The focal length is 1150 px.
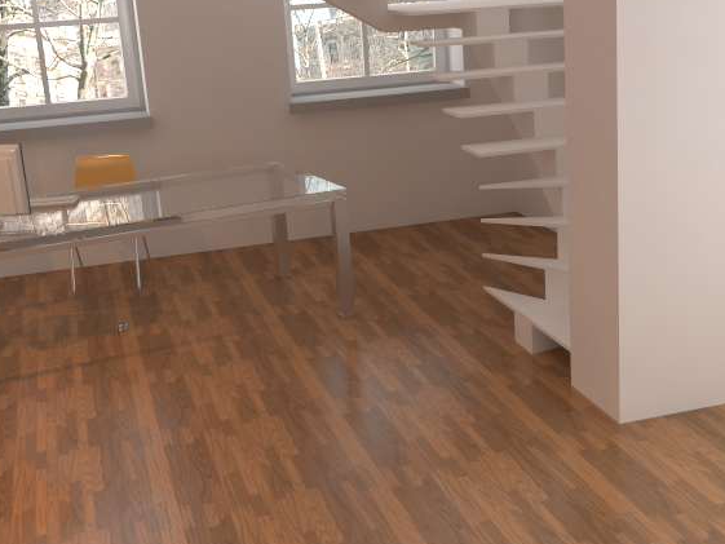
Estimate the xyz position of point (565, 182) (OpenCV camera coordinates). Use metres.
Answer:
(1.10, -0.48, 6.15)

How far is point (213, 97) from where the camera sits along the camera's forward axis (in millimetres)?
8056

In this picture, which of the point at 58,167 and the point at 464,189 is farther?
the point at 464,189

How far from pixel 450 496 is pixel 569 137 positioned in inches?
66.6

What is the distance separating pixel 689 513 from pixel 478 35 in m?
3.98

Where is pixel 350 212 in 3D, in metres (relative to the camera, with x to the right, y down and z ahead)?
(-0.08, -0.44, 8.51)

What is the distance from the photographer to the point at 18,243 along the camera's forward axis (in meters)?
5.76

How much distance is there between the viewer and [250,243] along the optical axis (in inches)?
330

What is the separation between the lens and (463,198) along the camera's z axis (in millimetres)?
8714

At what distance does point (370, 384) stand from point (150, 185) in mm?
2115

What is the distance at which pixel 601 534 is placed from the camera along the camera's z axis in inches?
158

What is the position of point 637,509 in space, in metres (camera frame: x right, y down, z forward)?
(1.01, 0.88, 4.16)

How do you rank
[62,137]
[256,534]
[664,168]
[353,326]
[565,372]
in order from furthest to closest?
[62,137], [353,326], [565,372], [664,168], [256,534]

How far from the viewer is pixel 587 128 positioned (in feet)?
15.8

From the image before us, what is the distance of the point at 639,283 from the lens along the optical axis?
15.6 feet

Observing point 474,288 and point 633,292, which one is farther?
point 474,288

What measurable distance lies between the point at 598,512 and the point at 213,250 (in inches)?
185

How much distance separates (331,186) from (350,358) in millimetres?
1087

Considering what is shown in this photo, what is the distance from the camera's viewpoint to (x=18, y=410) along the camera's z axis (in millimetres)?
5599

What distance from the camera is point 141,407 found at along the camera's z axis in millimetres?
5511

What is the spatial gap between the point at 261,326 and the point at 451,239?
2.06 metres

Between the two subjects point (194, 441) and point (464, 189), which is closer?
point (194, 441)

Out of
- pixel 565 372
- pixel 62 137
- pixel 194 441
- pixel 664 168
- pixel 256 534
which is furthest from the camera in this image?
pixel 62 137
